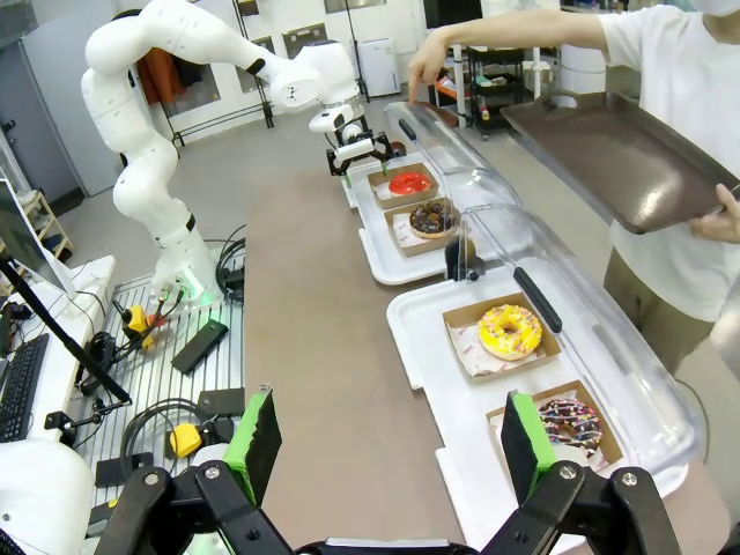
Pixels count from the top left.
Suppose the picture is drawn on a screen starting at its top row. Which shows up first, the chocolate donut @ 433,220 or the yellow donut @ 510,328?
the chocolate donut

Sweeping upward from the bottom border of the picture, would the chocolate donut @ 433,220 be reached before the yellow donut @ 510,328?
no

